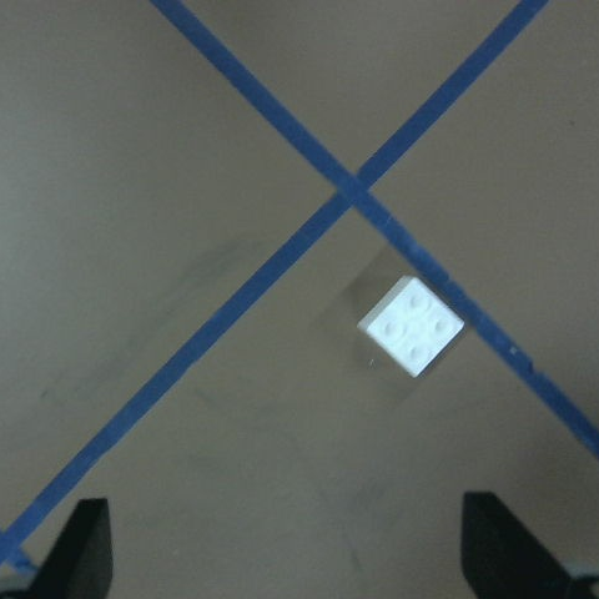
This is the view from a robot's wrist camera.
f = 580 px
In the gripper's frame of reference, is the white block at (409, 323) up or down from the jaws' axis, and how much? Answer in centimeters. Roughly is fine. 4 centimeters up.
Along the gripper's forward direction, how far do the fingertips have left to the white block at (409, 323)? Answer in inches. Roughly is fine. 4 inches.
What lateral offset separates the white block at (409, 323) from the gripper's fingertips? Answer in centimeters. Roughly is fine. 6 centimeters right.
